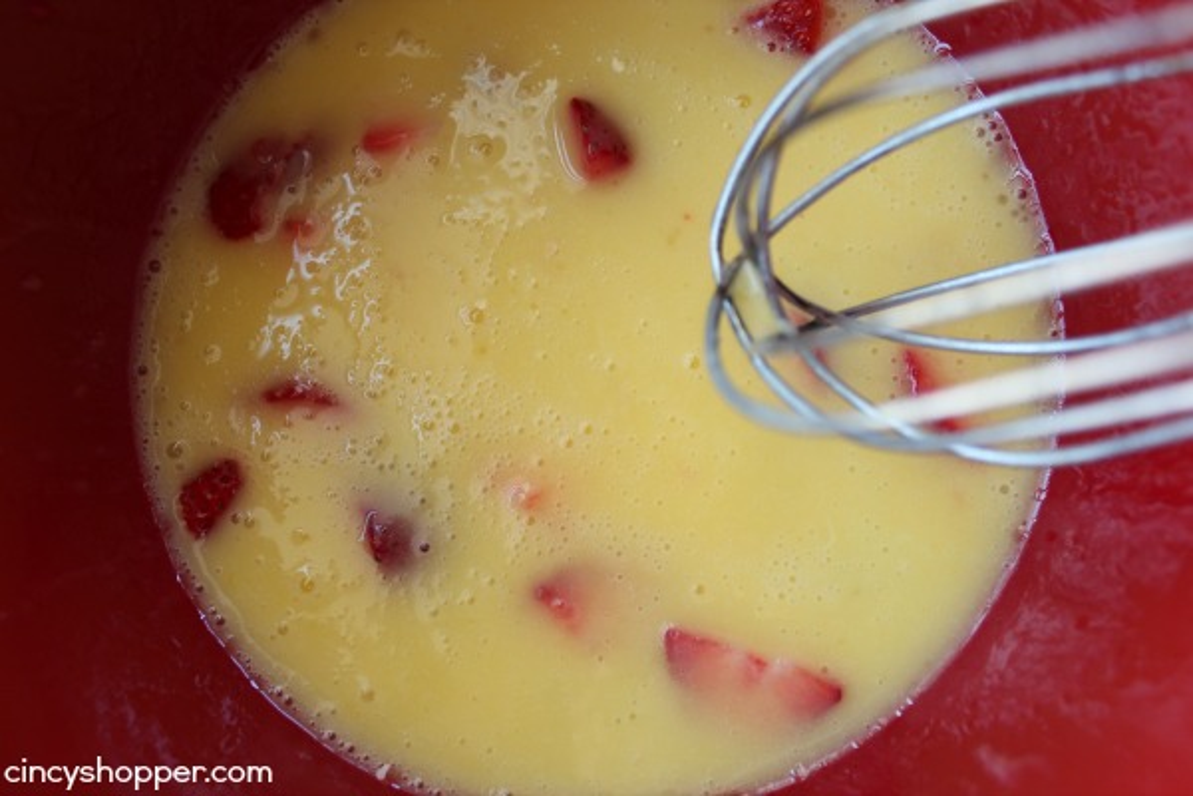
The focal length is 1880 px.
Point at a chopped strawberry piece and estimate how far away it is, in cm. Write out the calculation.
Position in the image: (746, 681)
Endpoints: (665, 653), (832, 707)
Span in the image = √((832 − 665)² + (707 − 653)²) = 176 px
Actual span ≈ 2.8 cm
Distance from the camera = focal length × actual span / span in the image = 1880 × 2.8 / 176 = 29.9 cm
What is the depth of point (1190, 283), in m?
0.30
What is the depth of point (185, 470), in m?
0.31
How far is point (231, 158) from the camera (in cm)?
31.4
